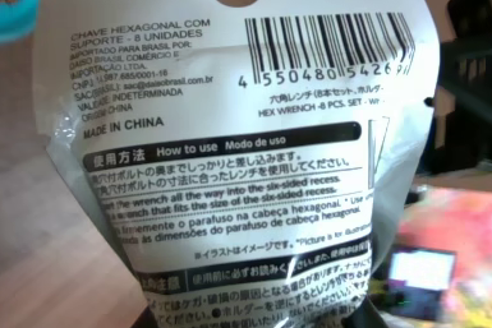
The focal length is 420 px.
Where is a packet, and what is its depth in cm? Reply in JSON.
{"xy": [233, 118], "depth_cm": 6.7}
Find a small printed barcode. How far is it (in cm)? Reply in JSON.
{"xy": [344, 40], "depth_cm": 7.2}
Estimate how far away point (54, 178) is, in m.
0.21
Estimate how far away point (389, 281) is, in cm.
232.4
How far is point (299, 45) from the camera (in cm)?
7.0
